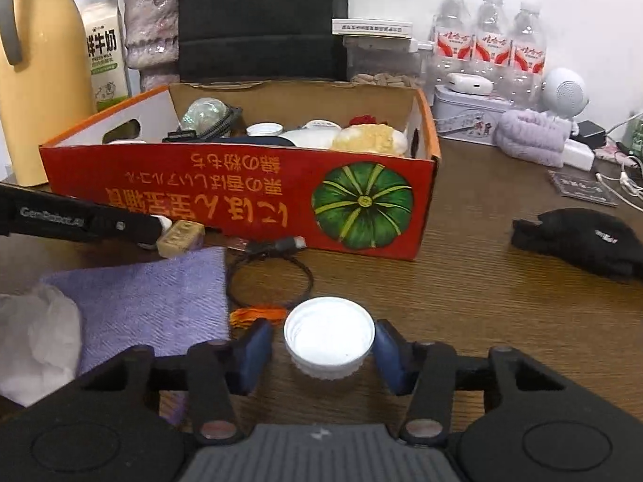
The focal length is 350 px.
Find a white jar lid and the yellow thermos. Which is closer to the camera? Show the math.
White jar lid: pixel (328, 341), depth ≈ 13.5 cm
Yellow thermos: pixel (36, 100), depth ≈ 27.1 cm
Compare the depths: 13.5 < 27.1
Closer to the camera: white jar lid
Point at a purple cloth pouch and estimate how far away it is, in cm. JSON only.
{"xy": [150, 298], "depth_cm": 17.6}
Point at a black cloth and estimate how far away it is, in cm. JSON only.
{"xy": [592, 244], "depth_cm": 19.2}
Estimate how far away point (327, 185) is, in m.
0.196
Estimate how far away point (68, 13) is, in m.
0.259
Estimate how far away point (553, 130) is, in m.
0.362
